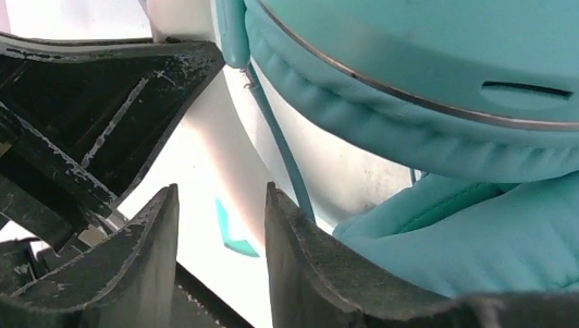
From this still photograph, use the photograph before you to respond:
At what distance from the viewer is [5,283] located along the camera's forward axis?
374mm

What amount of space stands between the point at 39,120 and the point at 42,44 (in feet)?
0.093

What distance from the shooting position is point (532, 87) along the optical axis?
3.28 inches

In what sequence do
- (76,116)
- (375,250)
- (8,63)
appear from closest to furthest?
(375,250)
(8,63)
(76,116)

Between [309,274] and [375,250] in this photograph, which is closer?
[309,274]

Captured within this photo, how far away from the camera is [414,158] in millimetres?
95

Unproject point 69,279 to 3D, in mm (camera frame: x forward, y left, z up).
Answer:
(74, 37, -19)

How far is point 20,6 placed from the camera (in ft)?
1.590

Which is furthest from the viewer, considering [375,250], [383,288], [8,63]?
[8,63]

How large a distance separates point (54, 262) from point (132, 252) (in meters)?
0.380

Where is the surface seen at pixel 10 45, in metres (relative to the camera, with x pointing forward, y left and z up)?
(0.145, 0.094, 0.040)

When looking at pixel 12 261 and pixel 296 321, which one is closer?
pixel 296 321

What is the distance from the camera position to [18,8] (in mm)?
494

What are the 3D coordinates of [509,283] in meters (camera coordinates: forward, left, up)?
(0.108, -0.046, -0.026)

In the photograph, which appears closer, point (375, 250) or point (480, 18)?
point (480, 18)

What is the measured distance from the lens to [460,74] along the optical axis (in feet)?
0.271

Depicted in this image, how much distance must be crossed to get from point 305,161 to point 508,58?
0.145 meters

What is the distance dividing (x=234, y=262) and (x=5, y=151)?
0.171 metres

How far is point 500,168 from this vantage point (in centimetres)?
9.5

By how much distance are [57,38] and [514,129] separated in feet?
1.468

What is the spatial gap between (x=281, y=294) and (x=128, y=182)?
0.101 metres

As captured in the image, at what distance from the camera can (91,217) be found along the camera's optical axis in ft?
0.568

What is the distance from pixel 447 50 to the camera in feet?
0.266
